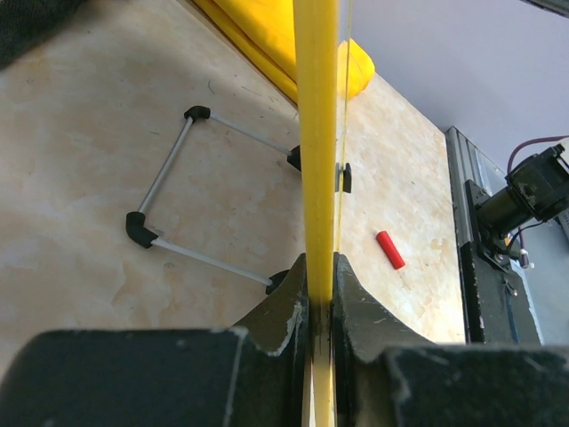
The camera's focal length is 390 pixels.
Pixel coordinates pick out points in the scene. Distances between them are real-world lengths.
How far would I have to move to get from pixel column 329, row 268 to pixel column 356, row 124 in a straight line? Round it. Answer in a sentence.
They're about 47 centimetres apart.

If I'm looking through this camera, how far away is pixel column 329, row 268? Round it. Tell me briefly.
10 centimetres.

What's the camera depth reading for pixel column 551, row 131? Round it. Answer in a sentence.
I'd estimate 77 centimetres.

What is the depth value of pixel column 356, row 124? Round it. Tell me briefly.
Maybe 54 centimetres.

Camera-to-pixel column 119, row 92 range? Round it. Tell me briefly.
Maybe 31 centimetres.

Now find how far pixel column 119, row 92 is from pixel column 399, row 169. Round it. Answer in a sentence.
That's roughly 37 centimetres.

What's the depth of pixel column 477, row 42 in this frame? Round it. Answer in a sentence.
The camera is 72 centimetres from pixel column 477, row 42.

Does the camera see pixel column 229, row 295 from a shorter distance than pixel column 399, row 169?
yep

